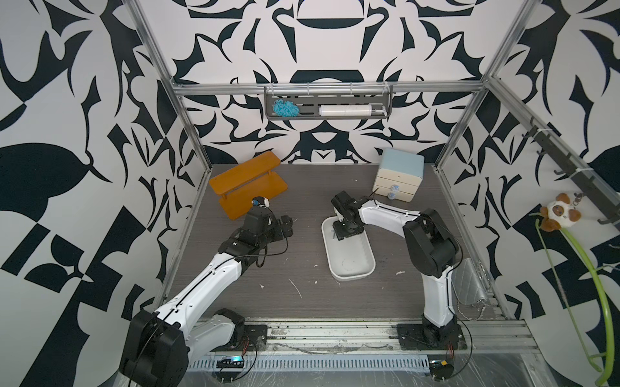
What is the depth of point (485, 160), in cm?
95.9
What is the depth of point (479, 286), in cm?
76.7
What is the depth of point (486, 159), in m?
0.96
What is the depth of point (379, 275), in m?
0.88
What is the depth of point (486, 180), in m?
0.95
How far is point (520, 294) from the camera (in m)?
0.79
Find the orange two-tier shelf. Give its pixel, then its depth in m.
(238, 186), 0.961 m
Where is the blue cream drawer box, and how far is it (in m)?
(399, 174), 0.986 m
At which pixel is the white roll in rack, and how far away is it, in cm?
(324, 110), 91.7 cm
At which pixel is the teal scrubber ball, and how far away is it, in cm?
(281, 107), 92.1 cm
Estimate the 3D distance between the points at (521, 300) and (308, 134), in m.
0.98
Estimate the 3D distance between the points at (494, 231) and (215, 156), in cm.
123.7
